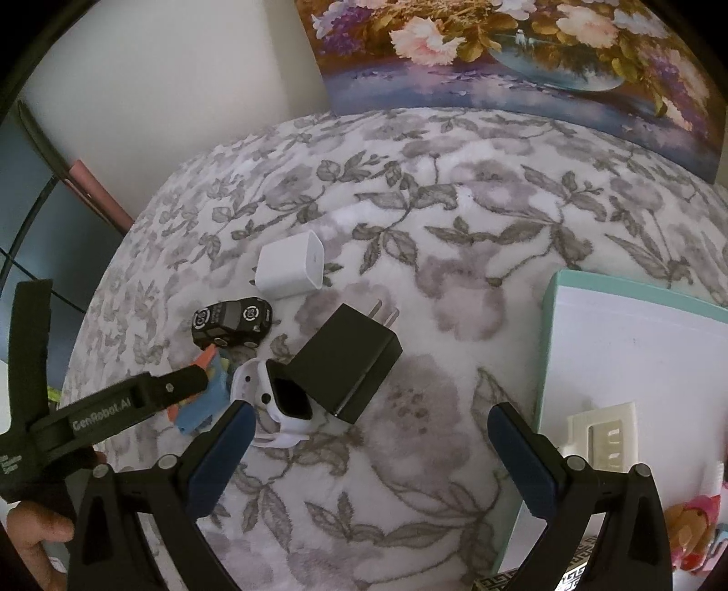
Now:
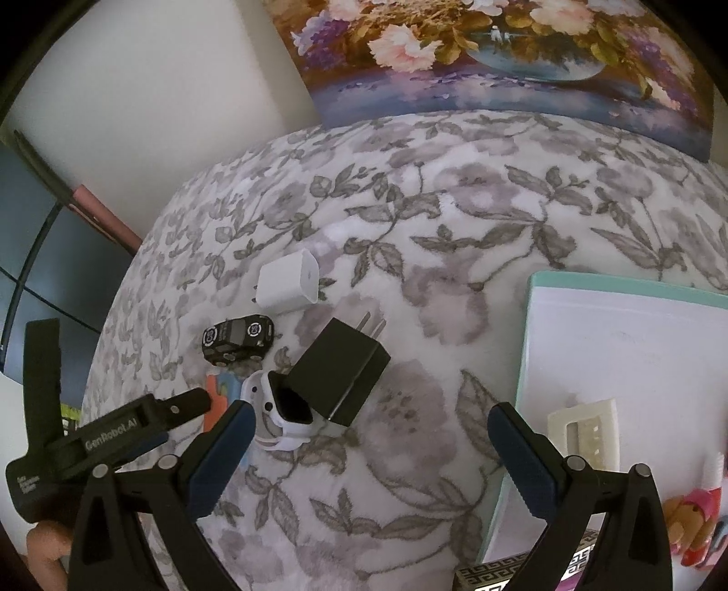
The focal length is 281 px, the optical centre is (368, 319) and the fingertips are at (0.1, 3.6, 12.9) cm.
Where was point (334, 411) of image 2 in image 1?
[342, 406]
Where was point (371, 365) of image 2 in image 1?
[383, 357]
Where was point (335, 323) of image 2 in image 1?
[345, 310]
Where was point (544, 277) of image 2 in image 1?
[567, 276]
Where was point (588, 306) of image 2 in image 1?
[605, 309]
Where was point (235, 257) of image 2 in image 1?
[232, 237]
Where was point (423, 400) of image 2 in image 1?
[435, 398]
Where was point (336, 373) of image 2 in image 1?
[344, 364]
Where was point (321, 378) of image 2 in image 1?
[327, 370]
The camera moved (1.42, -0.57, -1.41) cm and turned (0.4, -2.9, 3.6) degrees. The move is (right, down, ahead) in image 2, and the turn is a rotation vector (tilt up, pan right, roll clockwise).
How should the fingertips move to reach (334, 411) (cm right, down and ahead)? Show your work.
Match in image 1: (342, 406)
Lens distortion: small
Corrected for the turn = (342, 406) rotated by (-0.4, 2.9, -3.6) degrees = (362, 409)
Disparity in x = 362 - 334 = 28 px
Pixels from centre = 362 - 368 = -6 px
Depth = (focal length × move right - pixels from centre × move ahead) / disparity = (281 × 1.42 - (-6) × (-1.41)) / 28 = (399.02 - 8.46) / 28 = 390.56 / 28 = 13.9 cm
Right of the camera ≈ -1.8 cm
Down from the camera ≈ 4.8 cm
From the fingertips = (right, down, depth) - fingertips = (-1.8, 4.8, 13.9) - (0.1, 3.6, 12.9) = (-1.9, 1.2, 1.0) cm
Would the fingertips close on that exact spot? maybe
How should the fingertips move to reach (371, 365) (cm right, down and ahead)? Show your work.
Match in image 1: (383, 357)
Lens distortion: small
Corrected for the turn = (383, 357) rotated by (-0.4, 2.9, -3.6) degrees = (400, 358)
Disparity in x = 400 - 371 = 29 px
Pixels from centre = 400 - 368 = 32 px
Depth = (focal length × move right - pixels from centre × move ahead) / disparity = (281 × 1.42 - 32 × (-1.41)) / 29 = (399.02 - (-45.12)) / 29 = 444.14 / 29 = 15.3 cm
Right of the camera = (x - centre x) × depth / focal length = (371 - 368) × 15.3 / 281 = 0.2 cm
Down from the camera = (y - centre y) × depth / focal length = (365 - 319) × 15.3 / 281 = 2.5 cm
From the fingertips = (right, down, depth) - fingertips = (0.2, 2.5, 15.3) - (0.1, 3.6, 12.9) = (0.1, -1.1, 2.4) cm
Would the fingertips close on that exact spot? no
